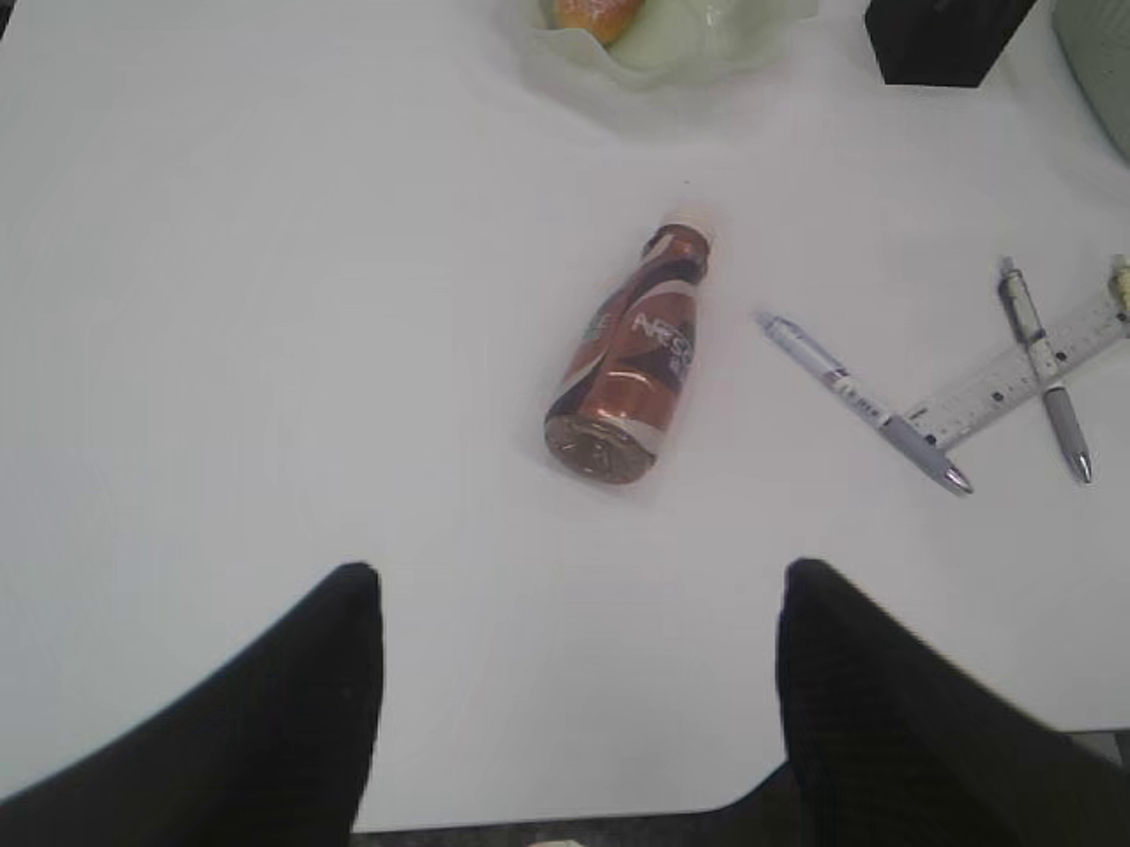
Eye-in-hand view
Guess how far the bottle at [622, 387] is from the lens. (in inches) 16.1 inches.
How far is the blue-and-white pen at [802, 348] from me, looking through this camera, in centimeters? That's 49.2 centimeters.
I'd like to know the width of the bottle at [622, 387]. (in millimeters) Approximately 54 millimeters.
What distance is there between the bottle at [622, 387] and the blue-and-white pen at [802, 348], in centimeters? 13.8 centimeters
